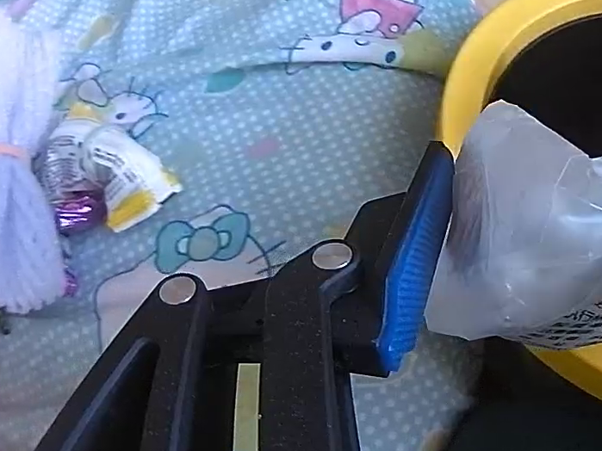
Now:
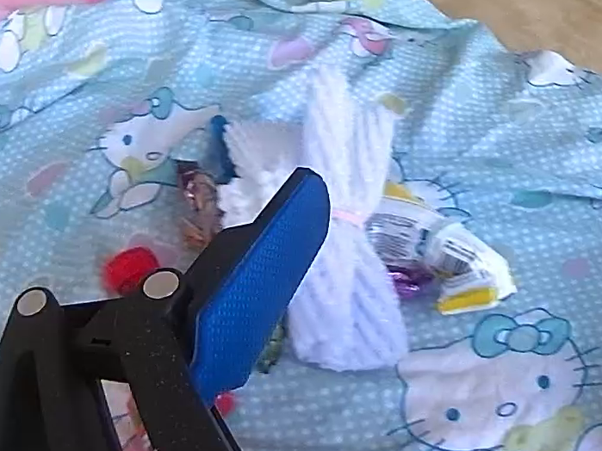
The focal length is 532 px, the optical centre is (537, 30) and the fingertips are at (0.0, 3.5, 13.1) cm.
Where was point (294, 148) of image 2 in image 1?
out of view
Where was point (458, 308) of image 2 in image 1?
[125, 221]
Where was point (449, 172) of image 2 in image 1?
[137, 76]
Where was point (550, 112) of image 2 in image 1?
out of view
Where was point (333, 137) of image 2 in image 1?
out of view
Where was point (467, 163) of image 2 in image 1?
[158, 62]
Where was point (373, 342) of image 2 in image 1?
[23, 274]
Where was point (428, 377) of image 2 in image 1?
[119, 306]
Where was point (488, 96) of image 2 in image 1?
out of view
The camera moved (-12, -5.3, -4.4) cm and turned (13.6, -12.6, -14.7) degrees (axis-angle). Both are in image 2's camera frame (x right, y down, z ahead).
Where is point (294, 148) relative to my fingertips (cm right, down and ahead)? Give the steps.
Match in image 1: out of view, so can't triangulate
Depth ≈ 23.5 cm
Right of the camera ≈ -11.9 cm
Down from the camera ≈ 5.7 cm
From the fingertips = (right, down, depth) - fingertips = (-11.9, 5.7, 23.5) - (0.0, 3.5, 13.1) = (-11.9, 2.2, 10.4) cm
Is that point where the fingertips would close? no
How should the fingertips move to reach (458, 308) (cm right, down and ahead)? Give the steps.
Match in image 1: (125, 221)
Lens distortion: too large to triangulate
Depth ≈ 22.7 cm
Right of the camera ≈ -3.8 cm
Down from the camera ≈ 13.3 cm
From the fingertips = (right, down, depth) - fingertips = (-3.8, 13.3, 22.7) - (0.0, 3.5, 13.1) = (-3.8, 9.8, 9.6) cm
Is that point where the fingertips would close? no
